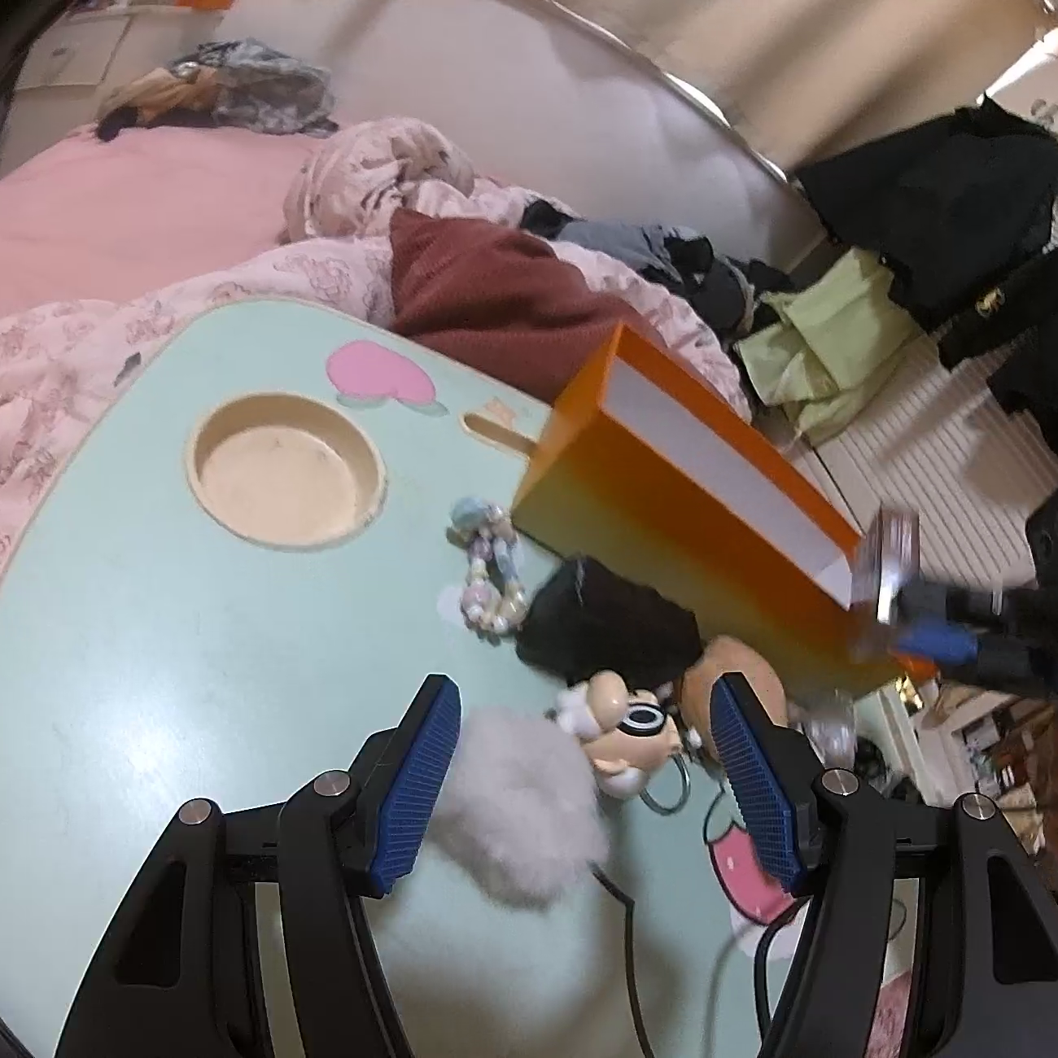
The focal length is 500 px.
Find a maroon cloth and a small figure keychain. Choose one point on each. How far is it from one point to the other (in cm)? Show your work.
Maroon cloth: at (479, 291), depth ≈ 25.9 cm
Small figure keychain: at (484, 526), depth ≈ 18.2 cm
Offset in the image plane ≈ 14.5 cm
Depth offset = 25.9 - 18.2 = 7.7 cm
Straight-line distance = √(offset in the image plane² + depth offset²) = √(14.5² + 7.7²) = 16.4 cm
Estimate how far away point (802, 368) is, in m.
1.009
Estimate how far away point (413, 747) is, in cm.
8.5
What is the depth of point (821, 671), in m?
0.250
